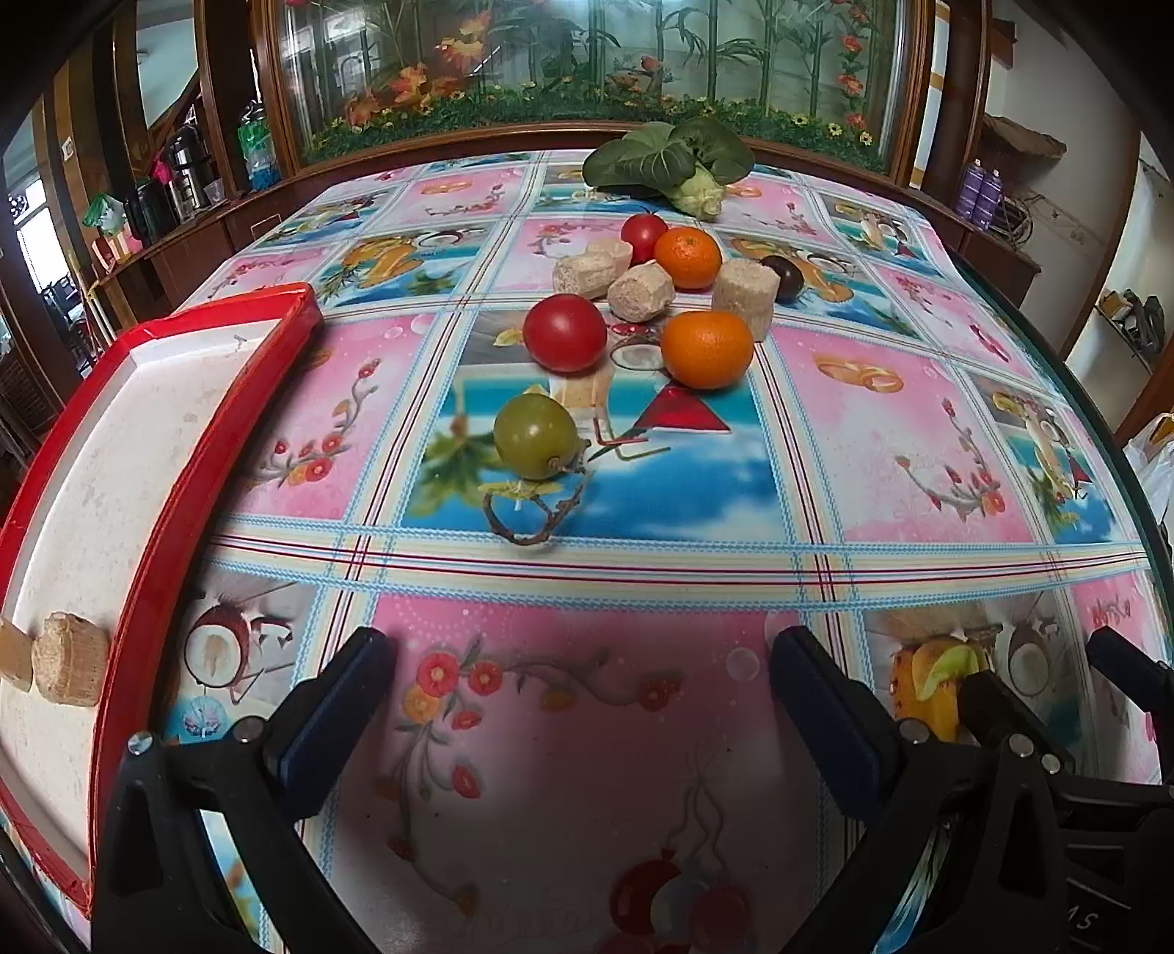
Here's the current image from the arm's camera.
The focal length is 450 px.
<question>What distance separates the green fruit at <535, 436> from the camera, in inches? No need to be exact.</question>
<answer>about 5 in</answer>
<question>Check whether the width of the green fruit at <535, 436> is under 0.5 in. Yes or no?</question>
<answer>no</answer>
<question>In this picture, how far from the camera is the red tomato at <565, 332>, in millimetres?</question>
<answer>about 155 mm</answer>
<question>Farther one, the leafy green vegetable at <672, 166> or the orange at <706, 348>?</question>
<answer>the leafy green vegetable</answer>
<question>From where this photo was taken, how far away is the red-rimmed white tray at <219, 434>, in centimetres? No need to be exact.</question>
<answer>about 13 cm</answer>
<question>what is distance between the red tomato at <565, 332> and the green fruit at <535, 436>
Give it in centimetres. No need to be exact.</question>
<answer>about 5 cm</answer>
